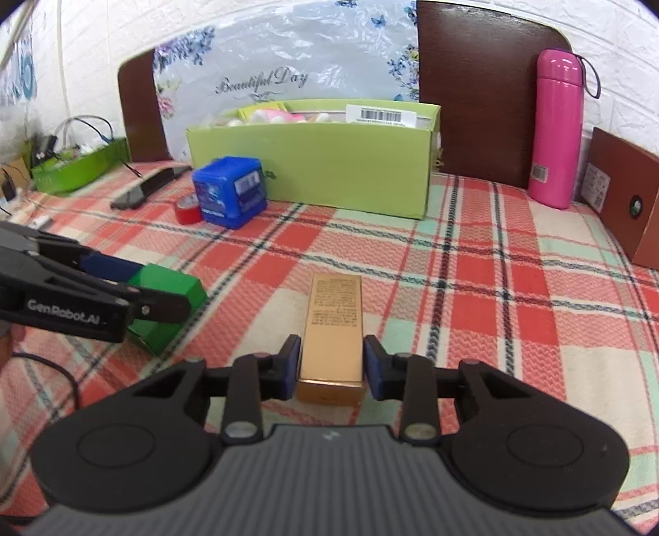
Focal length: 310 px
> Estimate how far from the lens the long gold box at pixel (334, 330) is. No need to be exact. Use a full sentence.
From where the picture was taken, the long gold box at pixel (334, 330) is about 14 cm away.
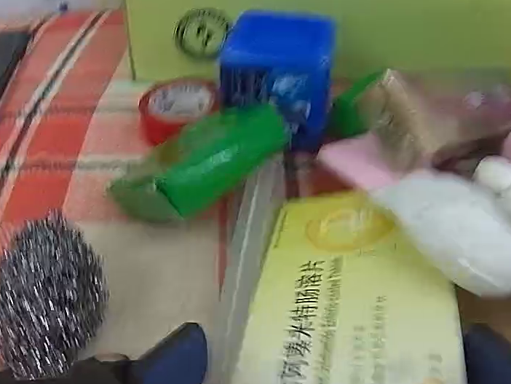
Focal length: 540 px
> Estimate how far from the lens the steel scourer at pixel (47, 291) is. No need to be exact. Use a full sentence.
From where the picture was taken, the steel scourer at pixel (47, 291) is about 16 cm away.
